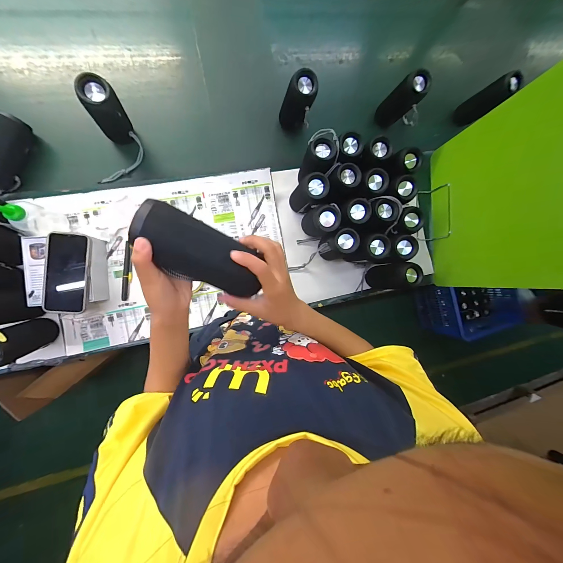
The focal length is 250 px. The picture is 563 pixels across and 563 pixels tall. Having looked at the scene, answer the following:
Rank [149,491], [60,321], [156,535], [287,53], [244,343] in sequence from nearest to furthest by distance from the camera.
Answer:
1. [156,535]
2. [149,491]
3. [244,343]
4. [60,321]
5. [287,53]

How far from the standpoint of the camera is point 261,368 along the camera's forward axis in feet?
1.022

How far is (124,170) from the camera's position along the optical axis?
61.1 cm

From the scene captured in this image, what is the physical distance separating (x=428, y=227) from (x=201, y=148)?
724mm

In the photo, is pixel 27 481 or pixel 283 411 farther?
pixel 27 481

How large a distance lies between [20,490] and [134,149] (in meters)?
1.773

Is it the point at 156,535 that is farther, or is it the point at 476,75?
the point at 476,75

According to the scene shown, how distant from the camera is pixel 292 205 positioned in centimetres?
66.9

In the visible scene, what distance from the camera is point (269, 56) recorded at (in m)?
0.698

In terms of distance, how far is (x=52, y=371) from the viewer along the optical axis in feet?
3.327

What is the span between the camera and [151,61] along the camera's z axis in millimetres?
642

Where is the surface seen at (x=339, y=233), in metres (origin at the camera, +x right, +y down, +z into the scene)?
(0.130, -0.108, 0.562)

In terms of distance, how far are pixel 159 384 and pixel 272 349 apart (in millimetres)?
173

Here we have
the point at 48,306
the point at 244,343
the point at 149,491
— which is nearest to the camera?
the point at 149,491

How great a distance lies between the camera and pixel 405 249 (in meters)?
0.609

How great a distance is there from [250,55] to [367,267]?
664mm

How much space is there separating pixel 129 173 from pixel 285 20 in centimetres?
64.6

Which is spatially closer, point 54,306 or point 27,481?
point 54,306

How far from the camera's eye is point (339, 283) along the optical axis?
711mm

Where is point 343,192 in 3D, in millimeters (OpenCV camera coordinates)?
(141, -201, 569)

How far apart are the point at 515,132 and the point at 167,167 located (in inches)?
32.06

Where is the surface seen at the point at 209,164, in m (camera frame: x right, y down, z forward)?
(-0.206, -0.335, 0.717)

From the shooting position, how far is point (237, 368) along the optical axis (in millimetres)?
314
